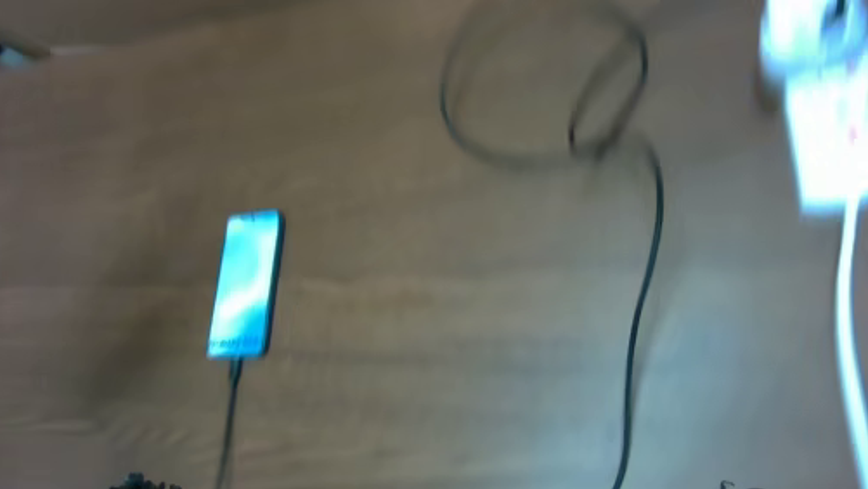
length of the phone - 16.3 cm.
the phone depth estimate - 59.5 cm.
